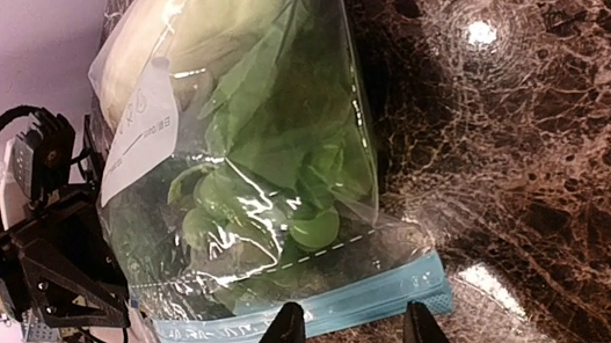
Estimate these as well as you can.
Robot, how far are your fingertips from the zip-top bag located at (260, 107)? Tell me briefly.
Roughly 6.5 centimetres.
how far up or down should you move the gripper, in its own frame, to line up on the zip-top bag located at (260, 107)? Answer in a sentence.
It's 4.2 centimetres up in the gripper's frame.
